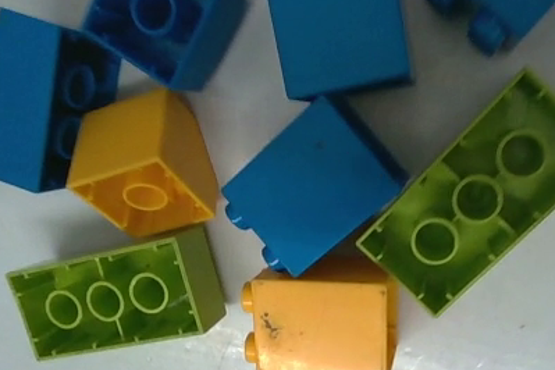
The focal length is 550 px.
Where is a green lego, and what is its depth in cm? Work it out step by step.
Pixel: (520, 159)
Edges: (441, 156), (522, 237)
Apparent size = sqrt((522 - 441)^2 + (237 - 156)^2) = 115 px
Physical size ≈ 3.1 cm
Distance from the camera = focal length * physical size / apparent size = 550 * 3.1 / 115 = 14.8 cm
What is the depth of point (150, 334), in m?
0.17
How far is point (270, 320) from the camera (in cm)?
15.5
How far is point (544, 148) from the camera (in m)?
0.14
